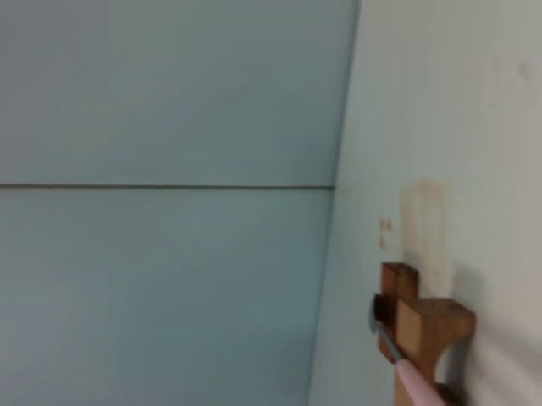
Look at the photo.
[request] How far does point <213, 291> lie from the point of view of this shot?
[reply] 59.9 cm
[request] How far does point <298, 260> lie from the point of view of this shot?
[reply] 60.1 cm
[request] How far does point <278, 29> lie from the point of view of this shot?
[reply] 51.7 cm
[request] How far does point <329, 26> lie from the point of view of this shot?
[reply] 52.3 cm
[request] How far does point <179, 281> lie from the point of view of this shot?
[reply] 59.0 cm
